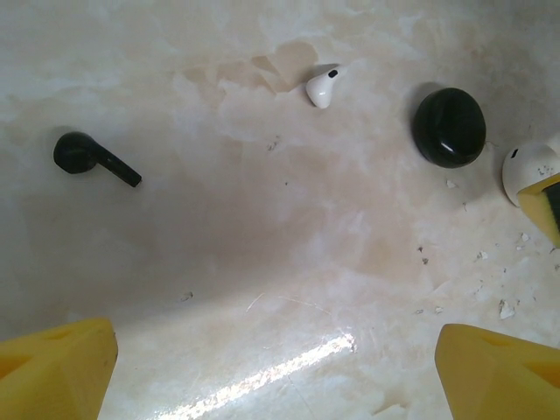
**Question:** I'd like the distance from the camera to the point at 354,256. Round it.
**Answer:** roughly 19 cm

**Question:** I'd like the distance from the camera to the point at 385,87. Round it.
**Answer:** roughly 21 cm

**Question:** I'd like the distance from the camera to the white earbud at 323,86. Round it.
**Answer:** roughly 18 cm

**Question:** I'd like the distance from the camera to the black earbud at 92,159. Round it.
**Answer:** roughly 13 cm

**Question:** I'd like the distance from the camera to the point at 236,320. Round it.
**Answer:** roughly 16 cm

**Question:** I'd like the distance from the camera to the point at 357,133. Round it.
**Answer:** roughly 20 cm

